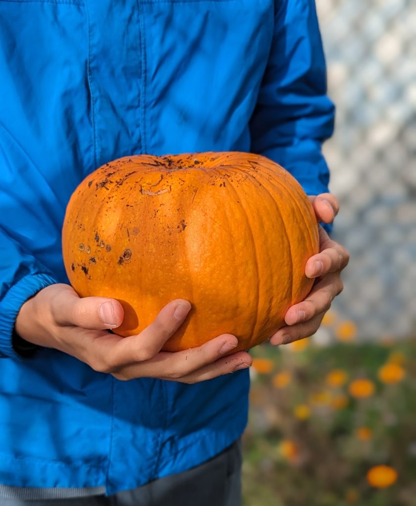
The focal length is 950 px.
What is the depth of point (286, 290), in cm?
87.5
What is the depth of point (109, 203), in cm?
85.0
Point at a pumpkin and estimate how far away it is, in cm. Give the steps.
Location: (192, 243)
Edge pixels: (64, 229), (315, 253)
Apparent span = √((315 - 64)² + (253 - 229)²) = 252 px
Real span ≈ 22.5 cm
Distance = focal length × real span / apparent span = 950 × 22.5 / 252 = 84.8 cm
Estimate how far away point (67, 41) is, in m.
0.945
